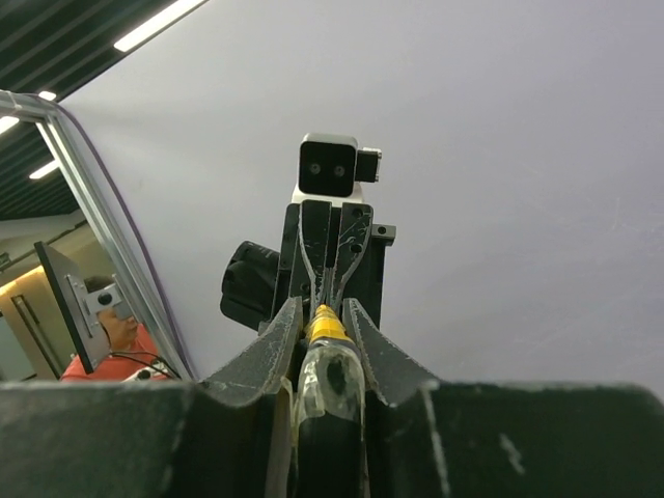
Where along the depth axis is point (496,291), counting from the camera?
64.9 centimetres
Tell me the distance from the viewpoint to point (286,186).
66.1 centimetres
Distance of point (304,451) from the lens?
6.9 centimetres
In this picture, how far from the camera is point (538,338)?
65.1 centimetres
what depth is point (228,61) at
63.9 centimetres
